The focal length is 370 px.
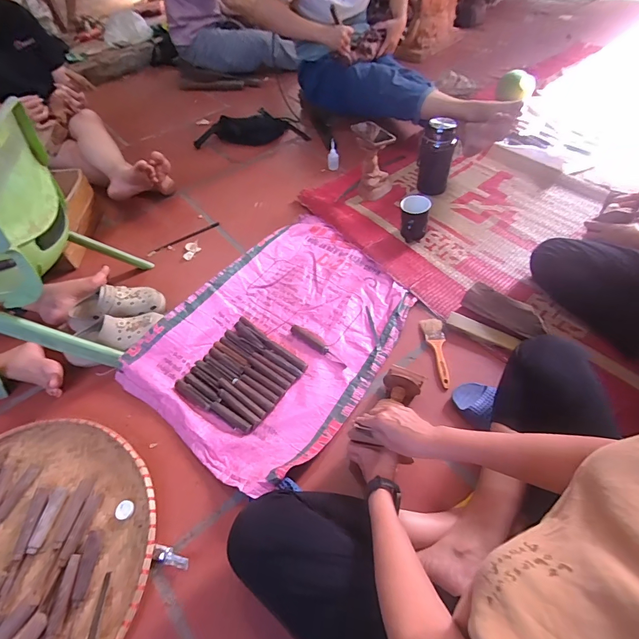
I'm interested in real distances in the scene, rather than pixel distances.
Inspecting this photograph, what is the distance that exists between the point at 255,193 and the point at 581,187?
3.456 feet

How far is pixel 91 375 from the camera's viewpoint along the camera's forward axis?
0.86 m

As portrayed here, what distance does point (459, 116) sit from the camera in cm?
119.5

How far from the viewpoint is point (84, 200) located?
1.12 m

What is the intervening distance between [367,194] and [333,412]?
750 mm

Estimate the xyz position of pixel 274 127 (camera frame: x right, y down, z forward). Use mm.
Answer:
(-190, -806, 1539)

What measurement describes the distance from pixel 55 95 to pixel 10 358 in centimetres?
97.5

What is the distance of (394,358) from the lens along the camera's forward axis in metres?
0.82

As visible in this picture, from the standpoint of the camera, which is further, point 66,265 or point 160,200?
point 160,200

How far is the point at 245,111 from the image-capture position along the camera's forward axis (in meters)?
1.76

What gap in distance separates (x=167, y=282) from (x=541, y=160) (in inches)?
51.42

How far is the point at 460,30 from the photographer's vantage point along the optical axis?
2.19 meters

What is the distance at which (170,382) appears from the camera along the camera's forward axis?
821 millimetres

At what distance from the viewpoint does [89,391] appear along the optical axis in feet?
2.76

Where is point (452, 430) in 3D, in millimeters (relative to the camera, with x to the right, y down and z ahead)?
(197, 165, 544)

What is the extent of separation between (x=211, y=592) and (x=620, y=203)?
1265mm

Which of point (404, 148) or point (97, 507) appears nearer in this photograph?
point (97, 507)

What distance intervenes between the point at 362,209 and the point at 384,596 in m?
1.01

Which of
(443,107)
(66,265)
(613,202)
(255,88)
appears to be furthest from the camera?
(255,88)

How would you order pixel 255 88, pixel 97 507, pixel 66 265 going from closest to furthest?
pixel 97 507
pixel 66 265
pixel 255 88

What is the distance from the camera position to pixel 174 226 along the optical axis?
123.0 centimetres

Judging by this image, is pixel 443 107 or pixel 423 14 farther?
pixel 423 14

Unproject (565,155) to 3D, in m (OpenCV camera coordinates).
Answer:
(0.836, -0.557, 1.244)
